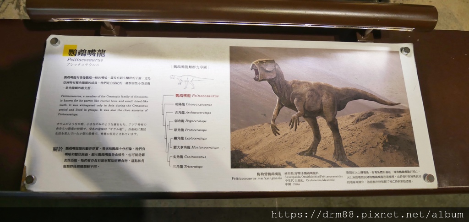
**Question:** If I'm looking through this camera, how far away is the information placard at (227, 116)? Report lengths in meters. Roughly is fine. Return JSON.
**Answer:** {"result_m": 0.48}

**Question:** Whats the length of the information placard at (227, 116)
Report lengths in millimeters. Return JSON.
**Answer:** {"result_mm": 590}

